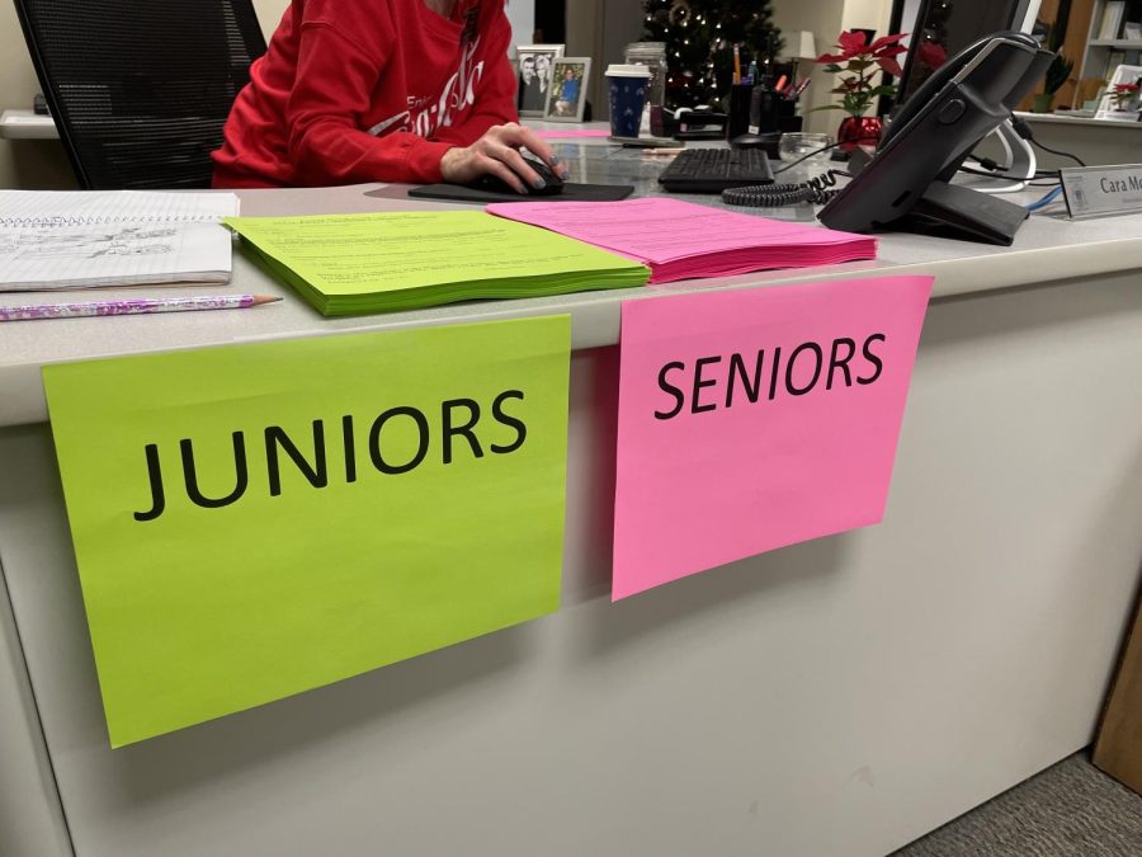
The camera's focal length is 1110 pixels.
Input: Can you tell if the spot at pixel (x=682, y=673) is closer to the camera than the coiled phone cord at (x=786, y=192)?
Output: yes
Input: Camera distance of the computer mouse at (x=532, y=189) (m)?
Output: It's about 1.345 m away.
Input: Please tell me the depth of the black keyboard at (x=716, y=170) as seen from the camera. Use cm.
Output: Its depth is about 151.4 cm.
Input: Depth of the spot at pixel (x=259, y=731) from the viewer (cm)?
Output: Around 92.0 cm.
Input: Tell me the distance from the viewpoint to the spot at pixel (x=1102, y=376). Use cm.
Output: Roughly 128.7 cm from the viewpoint.
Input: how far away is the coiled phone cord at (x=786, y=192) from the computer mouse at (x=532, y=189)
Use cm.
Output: The distance is about 30.3 cm.
